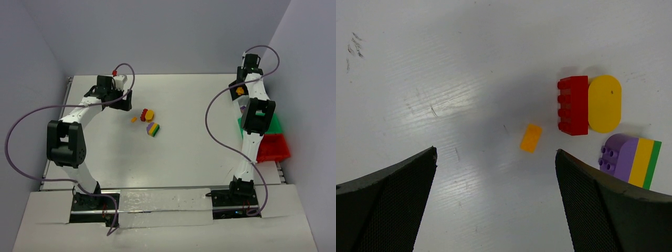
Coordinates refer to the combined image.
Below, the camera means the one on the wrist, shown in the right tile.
- Guess the length of the red brick at (573, 105). Use cm. A rough figure will do.
- The actual length of the red brick at (573, 105) is close to 6 cm.
- Ignore everything else; how wide is the red brick at (573, 105)? Use cm. A rough figure will do.
- For the red brick at (573, 105), the width is 3 cm.
- Length of the small orange brick at (531, 137)? Use cm. A rough figure will do.
- Judging from the image, the small orange brick at (531, 137) is about 3 cm long.
- What's the distance from my viewpoint to the stacked purple-yellow-green block at (630, 160)? Use cm. A rough figure will do.
- The camera is separated from the stacked purple-yellow-green block at (630, 160) by 23 cm.
- Can you estimate how wide the small orange brick at (531, 137) actually is? Use cm. A rough figure will do.
- The small orange brick at (531, 137) is roughly 2 cm across.
- the depth at the small orange brick at (531, 137)? Use cm. A rough figure will do.
- The distance between the lens and the small orange brick at (531, 137) is 24 cm.
